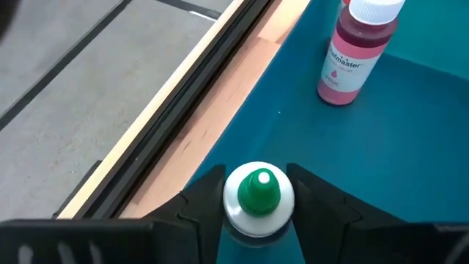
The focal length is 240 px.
If this photo were converted to a disparity image with closer points shown lighter, which would be darker, the red bottles located at 355,51 or the white cap located at 236,211?

The red bottles.

Suppose this picture is shown in an ordinary, unmirrored preview. Does the red bottles located at 355,51 appear on the left or right side of the white cap located at 236,211?

Right.

In a depth map coloured red for near and blue for far, would the red bottles located at 355,51 be bluer than the white cap located at 236,211?

Yes.

Drawing a vertical line through the green-topped food coloring bottle located at 258,192, how many of the red bottles located at 355,51 and the green-topped food coloring bottle located at 258,192 lie strictly to its left in the picture: one or none?

None.

With a dark bar growing down from the image's top, would the red bottles located at 355,51 stay uncovered longer than the white cap located at 236,211?

No.

